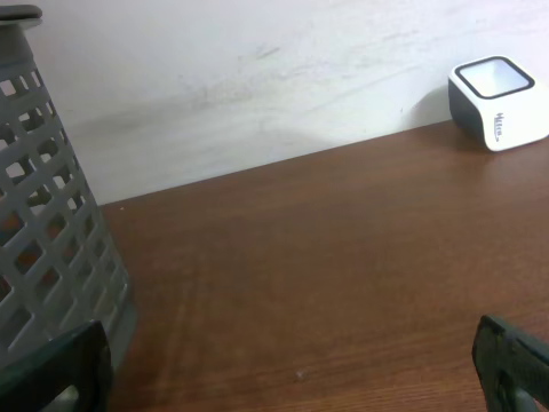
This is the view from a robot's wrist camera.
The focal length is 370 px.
### Distance of the scanner at x=503, y=102 from the lens in m?
0.437

### What's the z-distance of the basket at x=6, y=196 from the camera in m?
0.236

### Check: pixel x=28, y=275 nearer than 0.5 m to camera? Return a boolean.
true

### Please report the distance between the lens and pixel x=461, y=183. I need it in m.
0.428

